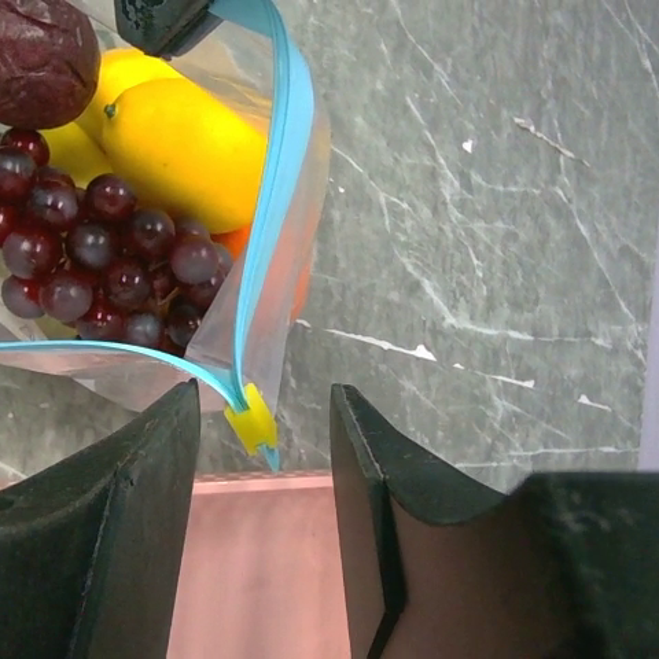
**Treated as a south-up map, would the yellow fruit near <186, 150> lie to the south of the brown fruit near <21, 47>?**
no

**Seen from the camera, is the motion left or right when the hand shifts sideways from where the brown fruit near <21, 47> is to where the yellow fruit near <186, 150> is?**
right

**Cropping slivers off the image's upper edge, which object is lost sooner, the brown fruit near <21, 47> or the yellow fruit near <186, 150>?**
the brown fruit

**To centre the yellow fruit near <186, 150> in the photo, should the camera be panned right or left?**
left

